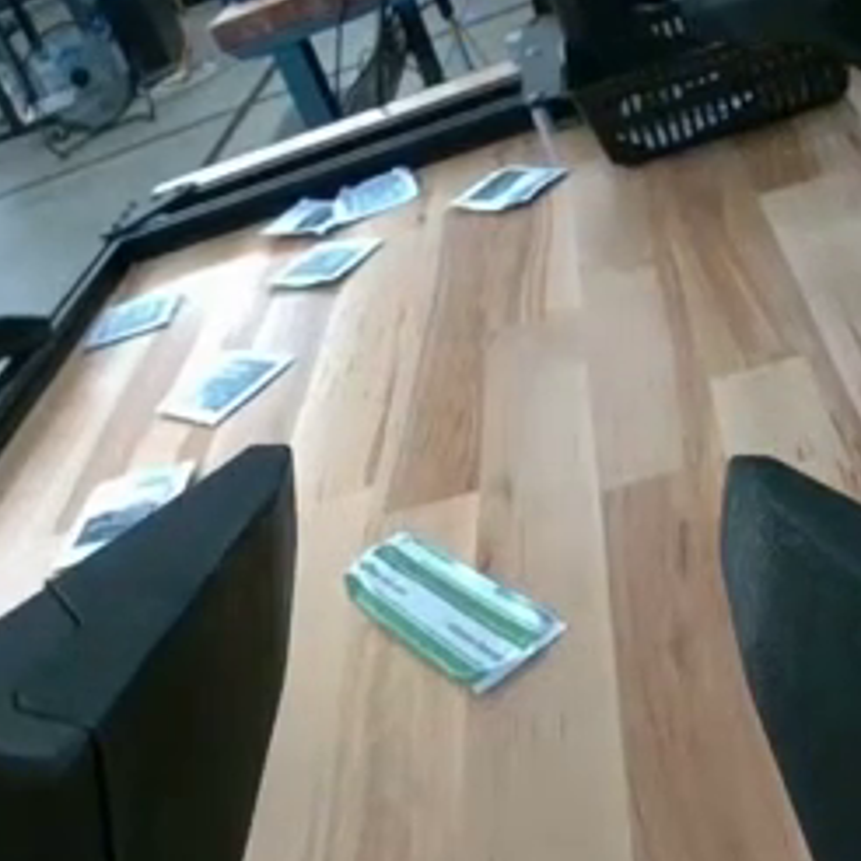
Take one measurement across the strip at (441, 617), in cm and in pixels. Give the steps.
Actual size ≈ 3.5 cm
Opposite edges: (415, 653), (476, 571)
Apparent size = √((476 − 415)² + (653 − 571)²) = 102 px
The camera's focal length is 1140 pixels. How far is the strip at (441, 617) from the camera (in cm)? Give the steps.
Depth = focal length × actual size ÷ apparent size = 1140 × 3.5 ÷ 102 = 39.1 cm
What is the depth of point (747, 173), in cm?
59.7
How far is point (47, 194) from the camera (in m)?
4.043
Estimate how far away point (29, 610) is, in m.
0.071
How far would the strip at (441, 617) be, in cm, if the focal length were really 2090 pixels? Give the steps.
Depth = focal length × actual size ÷ apparent size = 2090 × 3.5 ÷ 102 = 71.7 cm
